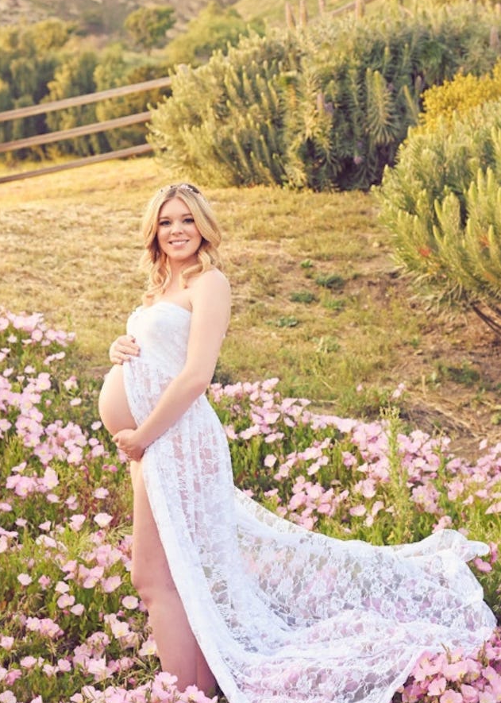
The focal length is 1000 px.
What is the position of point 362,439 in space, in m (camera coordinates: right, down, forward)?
(0.55, 0.43, 4.86)

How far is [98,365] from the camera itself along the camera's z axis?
6471 mm

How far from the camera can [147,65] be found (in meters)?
20.5

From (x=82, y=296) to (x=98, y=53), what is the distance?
1758cm

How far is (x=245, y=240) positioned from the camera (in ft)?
31.2

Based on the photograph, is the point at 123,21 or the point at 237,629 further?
the point at 123,21

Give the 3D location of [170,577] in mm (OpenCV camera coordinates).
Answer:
(-250, 704, 3107)

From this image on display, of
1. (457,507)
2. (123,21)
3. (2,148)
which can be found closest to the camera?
(457,507)

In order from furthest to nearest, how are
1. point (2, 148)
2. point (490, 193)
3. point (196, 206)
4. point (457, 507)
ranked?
point (2, 148), point (490, 193), point (457, 507), point (196, 206)

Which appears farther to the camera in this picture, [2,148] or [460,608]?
[2,148]

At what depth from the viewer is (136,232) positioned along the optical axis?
32.8ft

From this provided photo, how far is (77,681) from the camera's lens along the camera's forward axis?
3.28 meters

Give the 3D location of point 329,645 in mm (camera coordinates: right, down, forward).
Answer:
(253, 935, 3165)

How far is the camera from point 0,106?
20.3 meters

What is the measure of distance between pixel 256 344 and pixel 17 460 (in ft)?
9.19

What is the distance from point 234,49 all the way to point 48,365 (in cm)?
719

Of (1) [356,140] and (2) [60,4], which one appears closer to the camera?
(1) [356,140]

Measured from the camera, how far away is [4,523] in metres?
4.32

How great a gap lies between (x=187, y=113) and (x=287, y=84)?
1404mm

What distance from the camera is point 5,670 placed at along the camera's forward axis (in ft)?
10.2

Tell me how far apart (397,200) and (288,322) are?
4.07 ft

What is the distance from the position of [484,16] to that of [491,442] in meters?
8.51

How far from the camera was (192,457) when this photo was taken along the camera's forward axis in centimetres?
312
